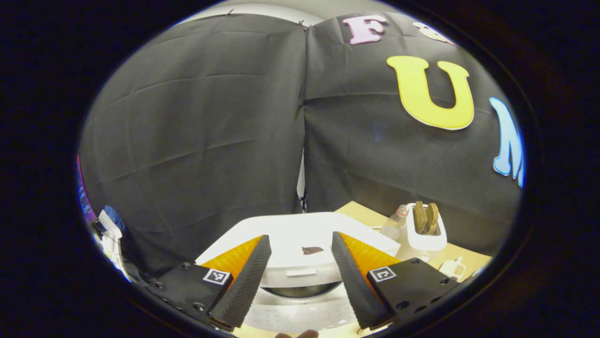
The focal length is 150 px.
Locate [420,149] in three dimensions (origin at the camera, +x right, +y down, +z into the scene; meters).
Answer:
(0.422, -0.091, 0.399)

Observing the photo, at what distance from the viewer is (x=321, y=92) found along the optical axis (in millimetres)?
630

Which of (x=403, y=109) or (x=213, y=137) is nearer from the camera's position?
(x=403, y=109)

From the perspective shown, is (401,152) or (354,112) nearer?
(401,152)

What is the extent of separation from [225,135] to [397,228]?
28.94 inches

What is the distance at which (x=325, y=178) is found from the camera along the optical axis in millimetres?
795

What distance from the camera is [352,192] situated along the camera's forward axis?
0.692 m

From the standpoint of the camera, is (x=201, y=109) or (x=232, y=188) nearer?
(x=201, y=109)

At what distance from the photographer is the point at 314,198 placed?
0.913m

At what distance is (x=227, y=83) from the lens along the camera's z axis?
1.643 feet

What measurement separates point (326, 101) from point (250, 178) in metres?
0.555

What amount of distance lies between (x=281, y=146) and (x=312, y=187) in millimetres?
337

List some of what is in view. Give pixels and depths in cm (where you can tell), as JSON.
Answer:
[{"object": "wooden table", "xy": [361, 213], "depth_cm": 66.2}, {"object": "white toaster", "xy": [425, 234]}, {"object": "clear bottle", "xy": [393, 225]}]

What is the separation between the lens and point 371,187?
609 millimetres

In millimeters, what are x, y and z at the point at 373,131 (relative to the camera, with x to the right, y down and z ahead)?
(288, -185, 525)

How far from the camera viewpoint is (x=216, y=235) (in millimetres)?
658

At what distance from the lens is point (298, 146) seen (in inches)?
31.35

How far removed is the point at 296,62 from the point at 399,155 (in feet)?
2.443
